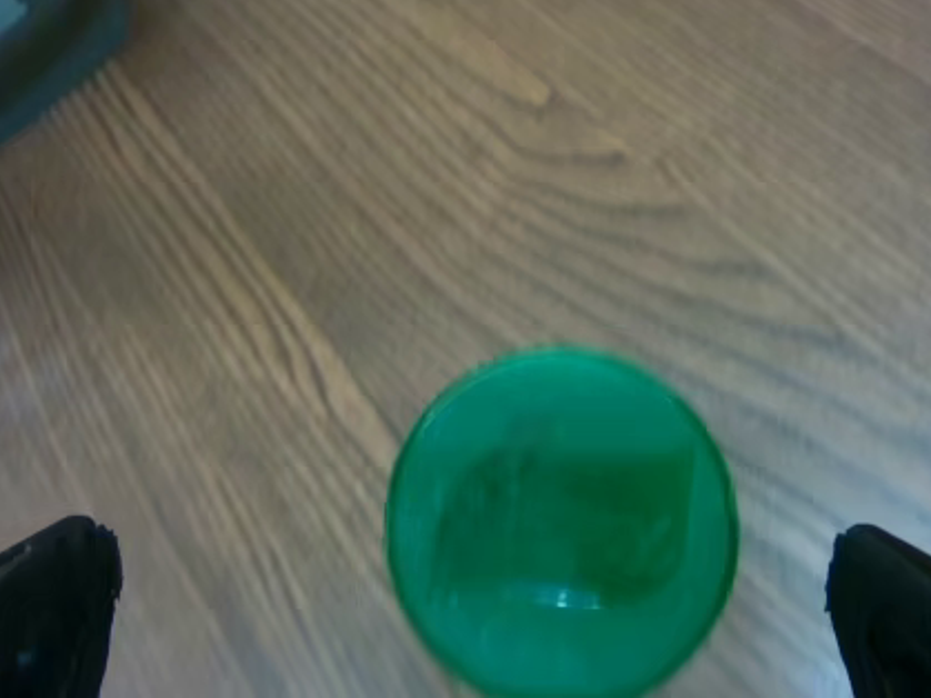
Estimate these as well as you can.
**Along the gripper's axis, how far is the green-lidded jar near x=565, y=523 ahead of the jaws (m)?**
0.030

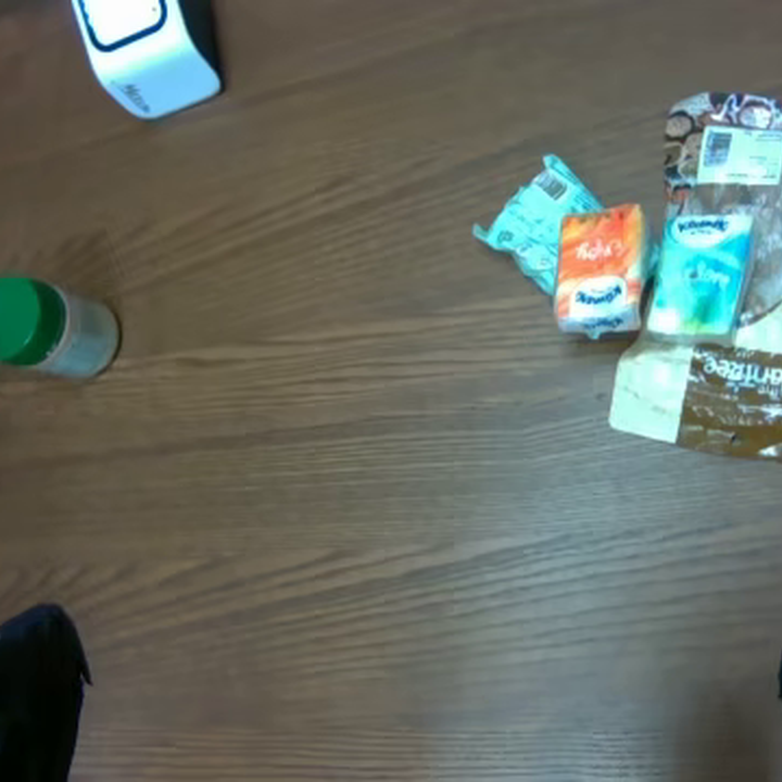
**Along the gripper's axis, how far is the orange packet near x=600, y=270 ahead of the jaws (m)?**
0.330

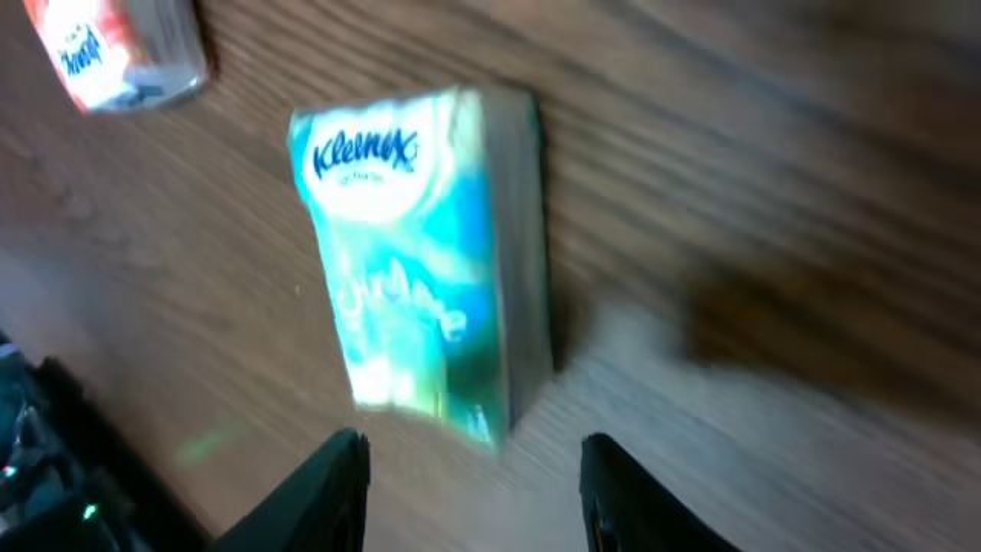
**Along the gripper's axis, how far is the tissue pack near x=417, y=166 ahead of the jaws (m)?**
0.016

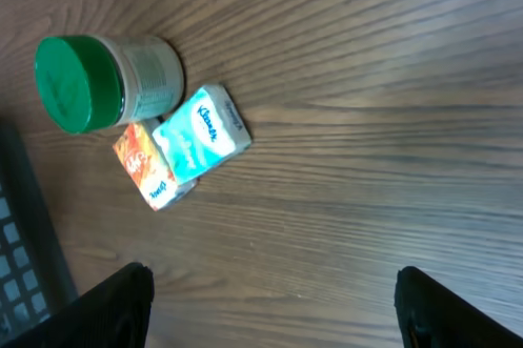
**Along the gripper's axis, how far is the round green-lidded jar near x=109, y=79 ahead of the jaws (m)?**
0.152

